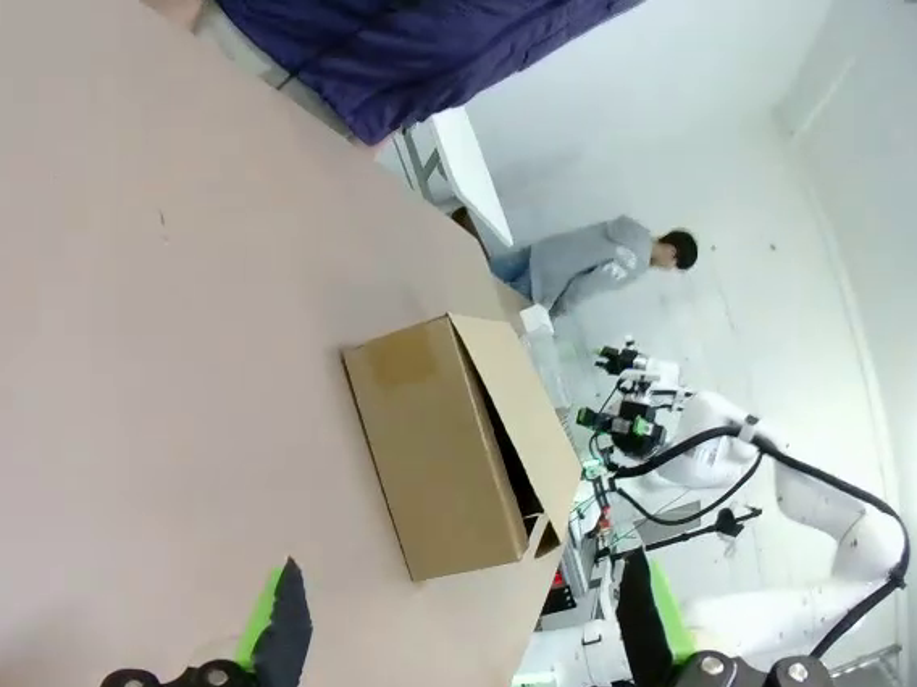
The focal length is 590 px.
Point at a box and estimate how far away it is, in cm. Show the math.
Position in the image: (478, 468)
Edge pixels: (431, 320), (508, 561)
Span in pixels = √((508 - 431)² + (561 - 320)²) = 253 px
Actual span ≈ 17.6 cm
Depth = focal length × actual span / span in pixels = 590 × 17.6 / 253 = 41.0 cm
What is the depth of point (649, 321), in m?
3.231
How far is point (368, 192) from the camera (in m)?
0.594
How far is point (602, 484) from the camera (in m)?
2.052
